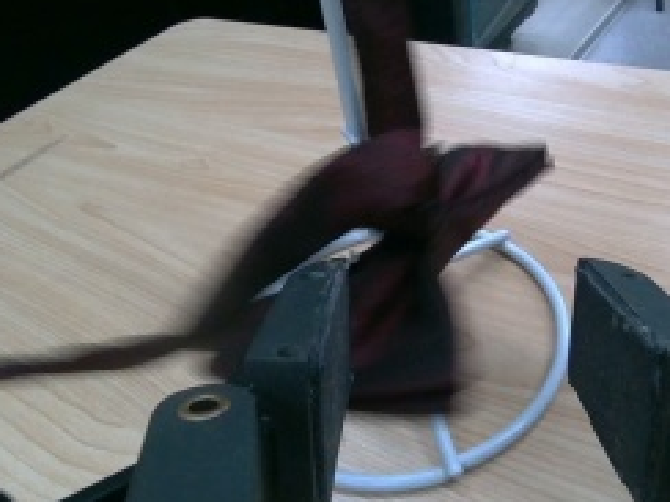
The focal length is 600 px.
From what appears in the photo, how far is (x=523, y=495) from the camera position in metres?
0.183

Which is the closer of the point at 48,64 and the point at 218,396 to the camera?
the point at 218,396

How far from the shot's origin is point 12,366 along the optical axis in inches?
11.16

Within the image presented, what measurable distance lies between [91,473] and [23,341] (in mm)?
93

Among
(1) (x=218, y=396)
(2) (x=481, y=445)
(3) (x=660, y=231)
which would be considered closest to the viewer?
(1) (x=218, y=396)

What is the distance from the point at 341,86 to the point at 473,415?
121 millimetres

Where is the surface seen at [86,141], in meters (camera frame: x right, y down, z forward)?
(-0.168, -0.075, 0.439)

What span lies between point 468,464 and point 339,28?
0.142 metres

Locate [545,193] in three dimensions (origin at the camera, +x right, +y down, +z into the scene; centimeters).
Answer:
(10.6, -2.9, 29.0)

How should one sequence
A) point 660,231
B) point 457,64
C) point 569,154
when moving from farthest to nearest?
point 457,64, point 569,154, point 660,231

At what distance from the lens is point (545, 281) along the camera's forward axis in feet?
0.790

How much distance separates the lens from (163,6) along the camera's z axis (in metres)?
1.152

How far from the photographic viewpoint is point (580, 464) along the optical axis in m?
0.185

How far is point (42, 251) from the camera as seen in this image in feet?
1.142

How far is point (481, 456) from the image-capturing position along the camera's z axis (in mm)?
192

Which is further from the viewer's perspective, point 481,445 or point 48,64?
point 48,64

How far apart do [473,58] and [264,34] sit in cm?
19.8

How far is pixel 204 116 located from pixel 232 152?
60mm

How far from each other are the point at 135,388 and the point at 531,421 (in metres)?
0.160

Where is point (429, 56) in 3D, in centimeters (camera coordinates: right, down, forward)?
(7.0, -14.1, 43.2)

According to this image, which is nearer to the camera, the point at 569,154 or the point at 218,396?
the point at 218,396

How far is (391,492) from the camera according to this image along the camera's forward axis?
0.637 ft

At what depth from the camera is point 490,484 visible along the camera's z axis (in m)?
0.188
